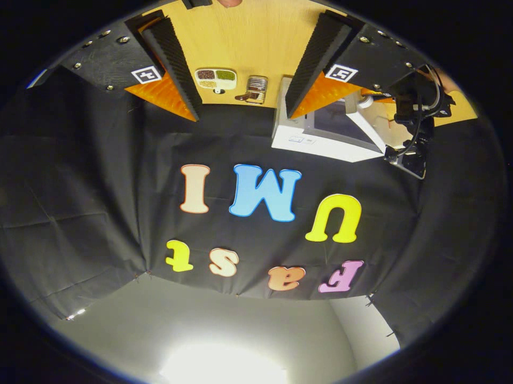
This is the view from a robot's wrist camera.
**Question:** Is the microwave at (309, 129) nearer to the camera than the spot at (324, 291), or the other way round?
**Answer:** The microwave at (309, 129)

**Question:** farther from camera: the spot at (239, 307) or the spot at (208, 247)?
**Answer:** The spot at (239, 307)

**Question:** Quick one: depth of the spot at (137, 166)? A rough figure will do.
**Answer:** 0.83m

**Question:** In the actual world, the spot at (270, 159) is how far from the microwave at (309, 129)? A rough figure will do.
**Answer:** 0.38m

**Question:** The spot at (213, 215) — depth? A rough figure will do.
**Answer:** 0.92m

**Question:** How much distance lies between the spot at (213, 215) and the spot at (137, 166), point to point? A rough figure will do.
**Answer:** 0.56m

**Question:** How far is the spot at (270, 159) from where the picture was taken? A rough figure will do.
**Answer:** 0.85m

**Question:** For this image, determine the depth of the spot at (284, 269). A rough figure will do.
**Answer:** 0.94m

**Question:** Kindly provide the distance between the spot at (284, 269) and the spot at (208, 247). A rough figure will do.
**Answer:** 0.49m

